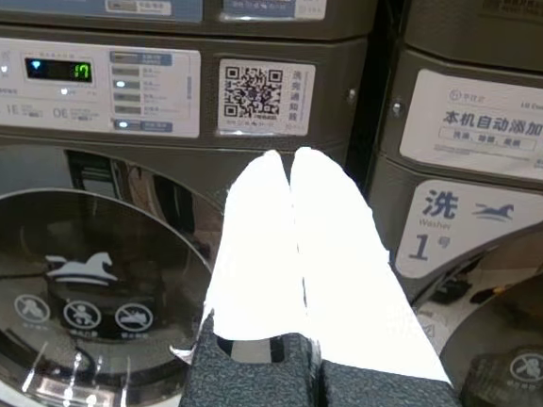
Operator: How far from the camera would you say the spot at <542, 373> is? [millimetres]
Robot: It's 890 millimeters away.
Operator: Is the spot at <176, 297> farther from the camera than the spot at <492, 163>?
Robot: Yes
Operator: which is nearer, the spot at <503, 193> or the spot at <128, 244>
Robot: It looks like the spot at <503, 193> is nearer.
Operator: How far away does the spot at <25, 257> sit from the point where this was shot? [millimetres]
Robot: About 806 millimeters.
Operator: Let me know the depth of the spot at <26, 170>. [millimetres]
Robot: About 710 millimeters.
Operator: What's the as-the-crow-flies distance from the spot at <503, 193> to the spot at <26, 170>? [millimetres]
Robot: My estimate is 549 millimeters.
